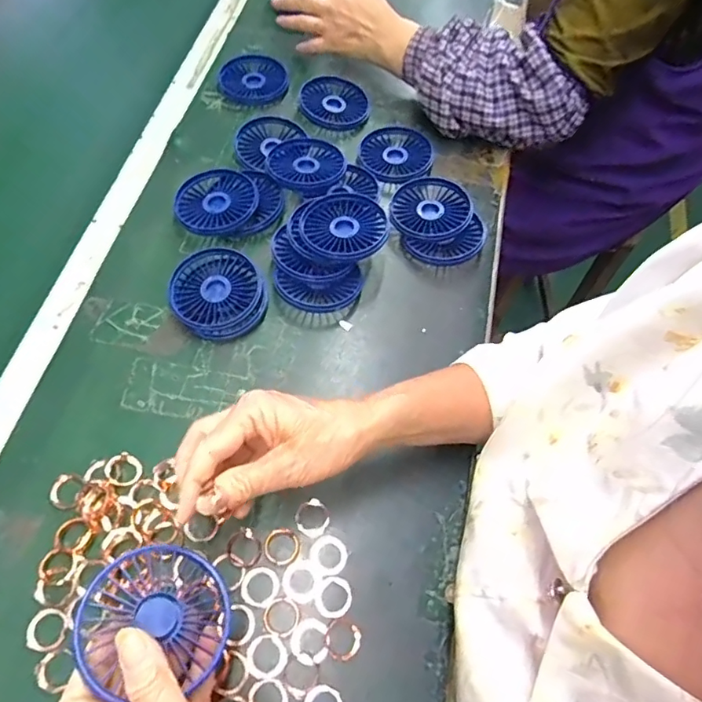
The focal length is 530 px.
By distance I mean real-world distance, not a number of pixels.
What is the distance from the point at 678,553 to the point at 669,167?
622mm

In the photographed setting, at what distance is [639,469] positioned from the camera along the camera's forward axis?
0.25 metres

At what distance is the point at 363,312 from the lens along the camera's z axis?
20.91 inches

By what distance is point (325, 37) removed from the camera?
0.65 metres

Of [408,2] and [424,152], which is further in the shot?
[408,2]

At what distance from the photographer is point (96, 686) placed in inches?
11.27

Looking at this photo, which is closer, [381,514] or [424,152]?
[381,514]

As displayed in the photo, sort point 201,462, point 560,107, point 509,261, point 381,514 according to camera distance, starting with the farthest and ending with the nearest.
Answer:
point 509,261 > point 560,107 > point 381,514 > point 201,462

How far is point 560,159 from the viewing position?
2.266 feet

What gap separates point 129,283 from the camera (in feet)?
1.74

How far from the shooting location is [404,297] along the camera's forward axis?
1.792 ft

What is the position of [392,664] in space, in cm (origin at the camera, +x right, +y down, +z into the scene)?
(3.1, 23.4, 39.2)

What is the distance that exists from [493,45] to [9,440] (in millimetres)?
619

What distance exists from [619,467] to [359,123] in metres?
0.53

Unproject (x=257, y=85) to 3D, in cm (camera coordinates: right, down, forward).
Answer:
(-11.6, -33.0, 65.7)

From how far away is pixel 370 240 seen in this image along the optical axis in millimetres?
526

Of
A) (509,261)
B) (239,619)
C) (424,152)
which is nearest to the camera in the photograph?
(239,619)

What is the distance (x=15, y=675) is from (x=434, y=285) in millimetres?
480

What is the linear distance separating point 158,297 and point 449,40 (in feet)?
1.40

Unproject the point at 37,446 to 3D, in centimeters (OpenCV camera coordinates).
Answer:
(-26.7, 8.1, 44.9)

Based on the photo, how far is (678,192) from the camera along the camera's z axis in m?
0.72

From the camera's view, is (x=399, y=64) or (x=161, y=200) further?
(x=399, y=64)

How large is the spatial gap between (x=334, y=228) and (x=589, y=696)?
42.0 centimetres
